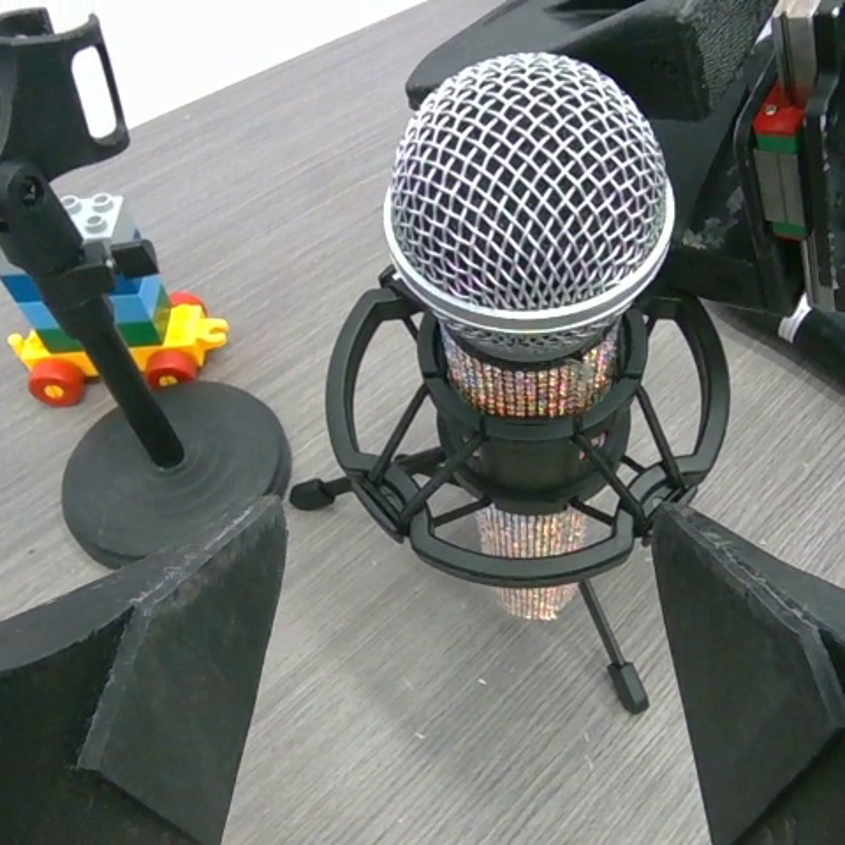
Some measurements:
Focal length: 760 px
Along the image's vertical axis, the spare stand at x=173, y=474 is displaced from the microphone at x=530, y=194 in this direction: down.
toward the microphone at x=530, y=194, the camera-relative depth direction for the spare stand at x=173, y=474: closer
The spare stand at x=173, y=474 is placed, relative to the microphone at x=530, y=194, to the left in this shot.
